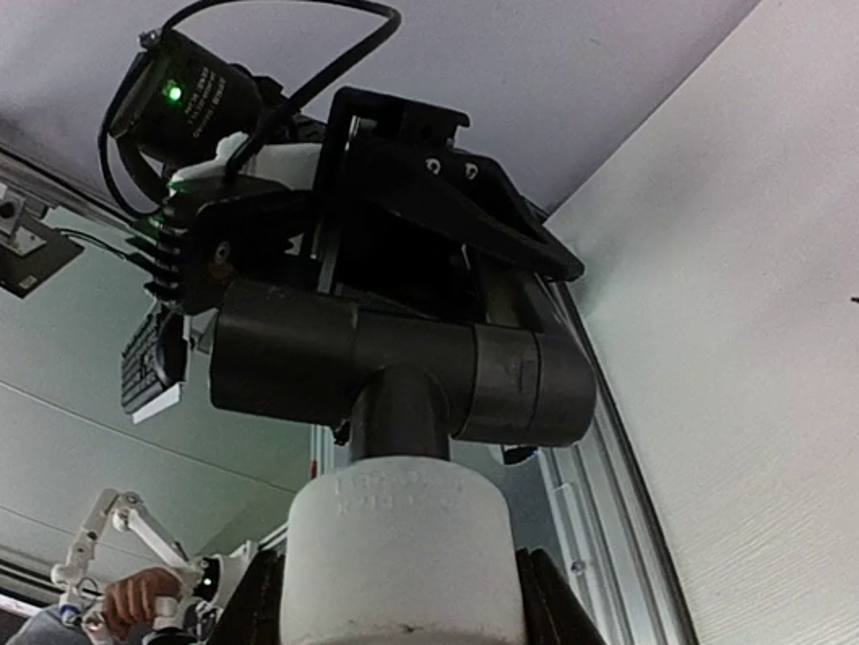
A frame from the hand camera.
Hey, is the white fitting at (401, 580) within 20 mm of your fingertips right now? no
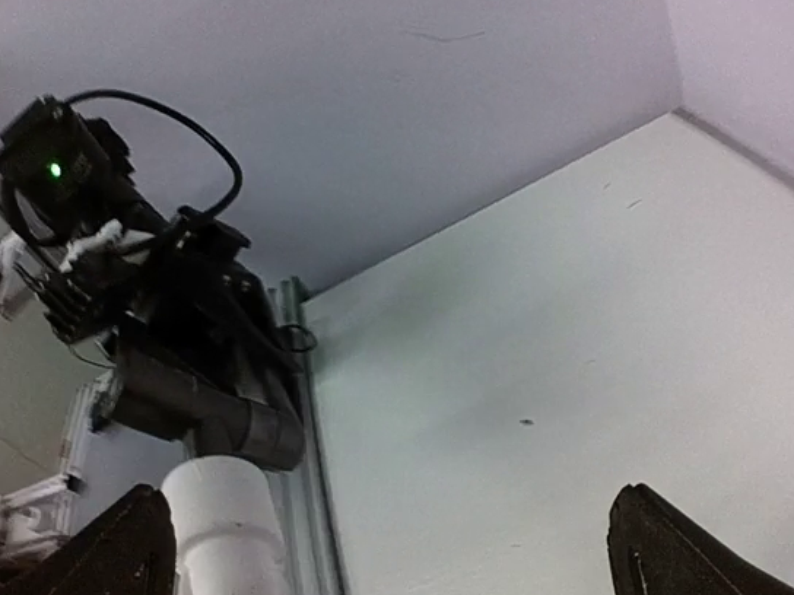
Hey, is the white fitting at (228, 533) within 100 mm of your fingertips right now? yes
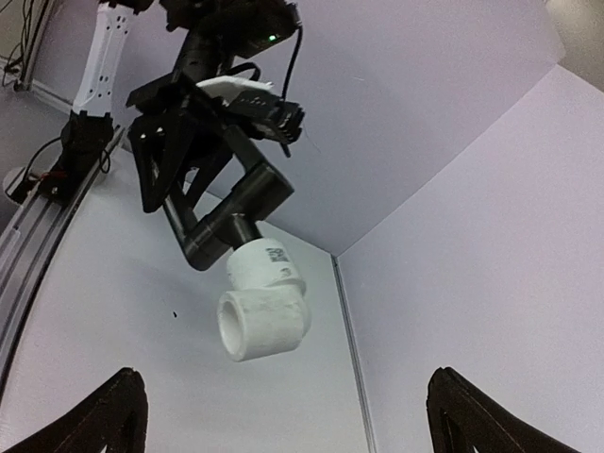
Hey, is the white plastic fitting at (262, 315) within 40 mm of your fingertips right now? no
